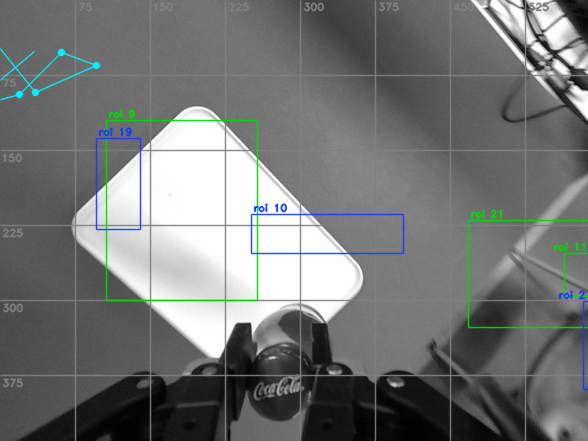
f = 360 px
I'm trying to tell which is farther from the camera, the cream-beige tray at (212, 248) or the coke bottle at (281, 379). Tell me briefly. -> Farther: the cream-beige tray
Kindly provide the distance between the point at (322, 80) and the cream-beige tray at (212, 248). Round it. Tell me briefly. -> 30 centimetres or so.
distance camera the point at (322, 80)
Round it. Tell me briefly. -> It's roughly 53 centimetres from the lens.
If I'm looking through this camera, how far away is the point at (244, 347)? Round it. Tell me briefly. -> Approximately 13 centimetres.
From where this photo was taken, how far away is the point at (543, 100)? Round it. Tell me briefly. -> Depth: 59 centimetres.
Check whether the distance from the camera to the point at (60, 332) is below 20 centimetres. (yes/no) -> no
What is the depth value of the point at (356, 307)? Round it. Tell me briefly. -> 58 centimetres.
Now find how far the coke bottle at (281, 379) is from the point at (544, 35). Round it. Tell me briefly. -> 71 centimetres or so.
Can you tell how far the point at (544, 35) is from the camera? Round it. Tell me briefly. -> About 57 centimetres.
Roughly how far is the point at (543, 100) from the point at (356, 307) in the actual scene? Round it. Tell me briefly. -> Straight line: 47 centimetres.
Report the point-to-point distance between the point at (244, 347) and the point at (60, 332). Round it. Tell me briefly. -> Somewhere around 51 centimetres.
